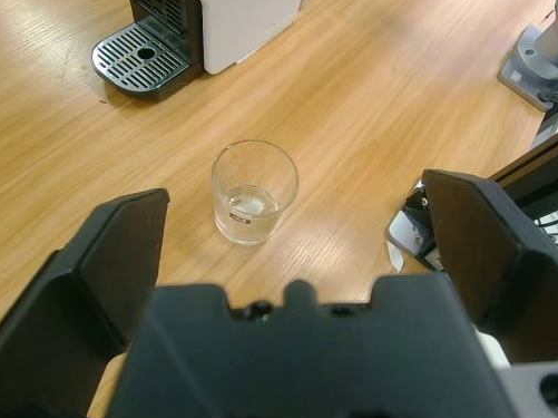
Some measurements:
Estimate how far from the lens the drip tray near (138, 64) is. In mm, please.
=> 353 millimeters.
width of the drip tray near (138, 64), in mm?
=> 82 millimeters.
